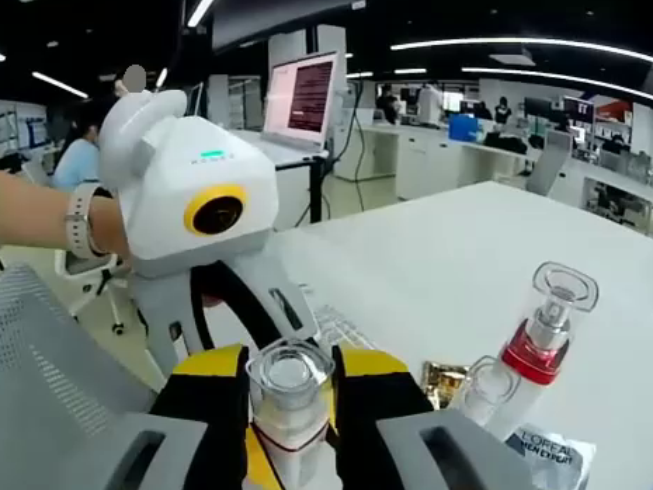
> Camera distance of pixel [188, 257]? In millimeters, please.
approximately 130 millimeters
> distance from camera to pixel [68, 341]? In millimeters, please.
approximately 144 millimeters
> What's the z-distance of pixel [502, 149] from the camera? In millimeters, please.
approximately 2081 millimeters
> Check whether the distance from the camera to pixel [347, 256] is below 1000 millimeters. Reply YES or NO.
YES
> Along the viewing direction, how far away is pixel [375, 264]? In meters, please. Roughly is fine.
approximately 0.47 meters
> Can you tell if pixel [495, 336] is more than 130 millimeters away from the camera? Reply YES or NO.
YES
